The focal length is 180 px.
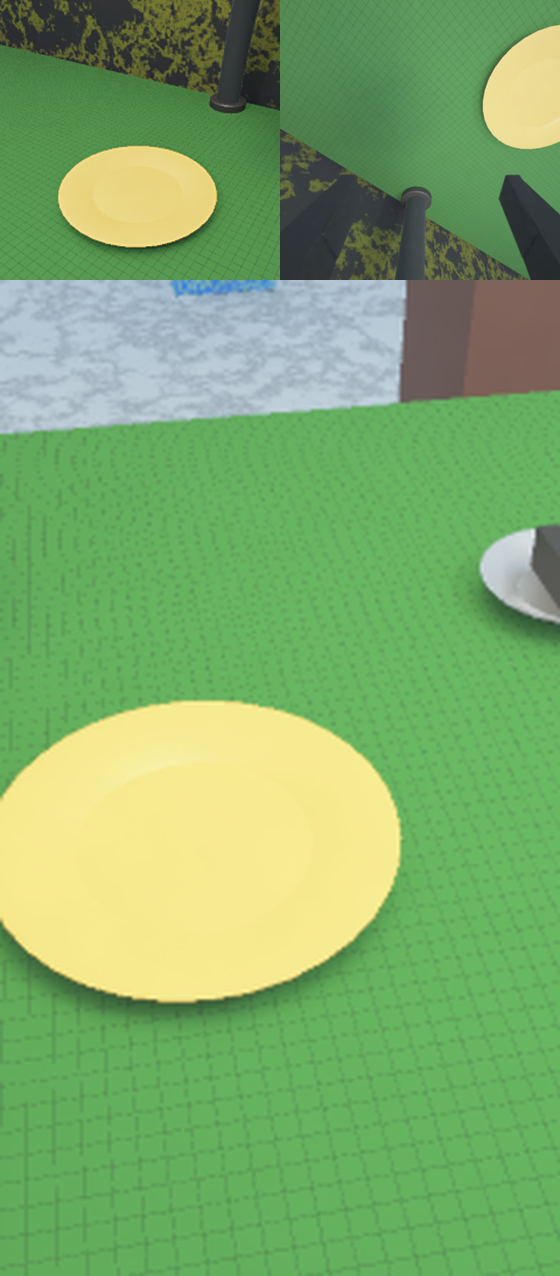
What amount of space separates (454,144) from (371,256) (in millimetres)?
332

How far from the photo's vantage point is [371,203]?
20.91 inches

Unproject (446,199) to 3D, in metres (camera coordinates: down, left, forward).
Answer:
(0.179, -0.082, 0.535)

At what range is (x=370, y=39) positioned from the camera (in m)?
0.334

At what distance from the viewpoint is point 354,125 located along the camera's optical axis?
425 mm

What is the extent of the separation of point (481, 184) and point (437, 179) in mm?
128

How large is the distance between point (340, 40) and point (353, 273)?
0.465 m

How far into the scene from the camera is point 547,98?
1.189ft

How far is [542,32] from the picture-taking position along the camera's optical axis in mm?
297

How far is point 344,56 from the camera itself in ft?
1.153

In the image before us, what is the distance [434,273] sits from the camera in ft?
1.708

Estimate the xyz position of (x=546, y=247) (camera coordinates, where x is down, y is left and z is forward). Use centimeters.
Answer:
(3.8, -4.5, 6.1)

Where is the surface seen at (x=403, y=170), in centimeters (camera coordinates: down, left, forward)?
(8.3, 4.3, 48.6)

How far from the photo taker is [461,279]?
57.5cm

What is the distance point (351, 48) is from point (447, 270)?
65.5 centimetres

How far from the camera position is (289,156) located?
0.461m
